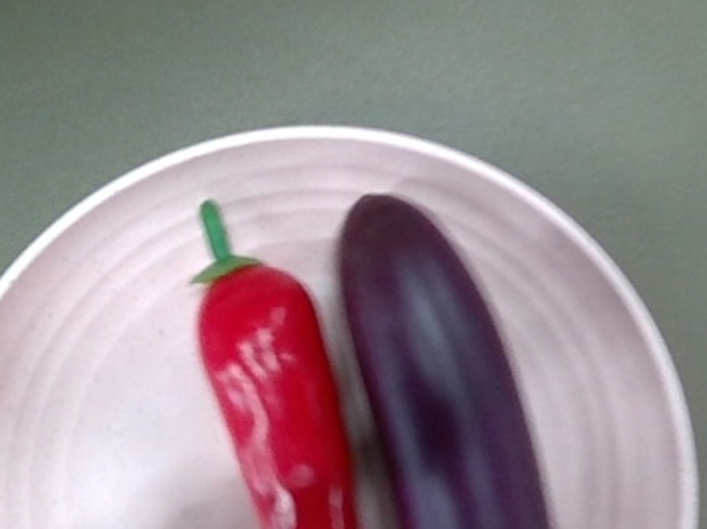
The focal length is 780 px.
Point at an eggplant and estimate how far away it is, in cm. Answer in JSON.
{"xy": [432, 360], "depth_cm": 17.5}
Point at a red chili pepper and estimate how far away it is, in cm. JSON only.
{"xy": [268, 366], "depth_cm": 18.5}
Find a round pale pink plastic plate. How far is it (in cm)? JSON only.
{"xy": [76, 460], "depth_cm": 20.7}
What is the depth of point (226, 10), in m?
0.215
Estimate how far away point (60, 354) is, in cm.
20.4
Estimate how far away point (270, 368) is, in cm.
18.5
